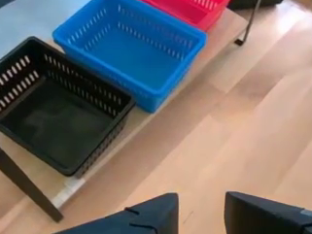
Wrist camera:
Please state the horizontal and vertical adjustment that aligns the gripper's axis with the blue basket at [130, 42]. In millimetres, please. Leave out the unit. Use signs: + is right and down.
-67, -55
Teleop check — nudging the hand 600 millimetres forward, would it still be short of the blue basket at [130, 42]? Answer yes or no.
No.
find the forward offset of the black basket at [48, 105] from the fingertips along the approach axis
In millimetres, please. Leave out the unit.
310
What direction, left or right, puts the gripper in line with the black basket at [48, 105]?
left
